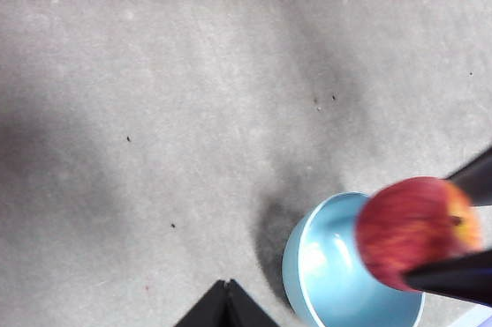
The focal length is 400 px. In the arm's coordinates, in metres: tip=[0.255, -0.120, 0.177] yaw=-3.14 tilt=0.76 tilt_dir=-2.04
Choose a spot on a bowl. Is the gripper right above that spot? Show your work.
Bowl: at (334, 291)
Spot straight below the gripper: (128, 324)
Offset right in the picture ≈ 0.173 m
Offset up in the picture ≈ 0.030 m
Picture right, in the arm's axes = (cos(yaw), sin(yaw)) = (cos(-3.14), sin(-3.14)) = (-1.000, -0.002)
Picture up, in the arm's axes = (-sin(yaw), cos(yaw)) = (0.002, -1.000)
Move = offset right * picture right + offset up * picture up = 0.173 * (-1.000, -0.002) + 0.030 * (0.002, -1.000) = (-0.173, -0.030) m
Target = tip + move = (0.255, -0.120) + (-0.173, -0.030) = (0.082, -0.150) m
Distance to move = sqrt((-0.173)^2 + (-0.030)^2) = 0.176 m
Lined up (within 0.02 m)? 0.176 >= 0.02, so no
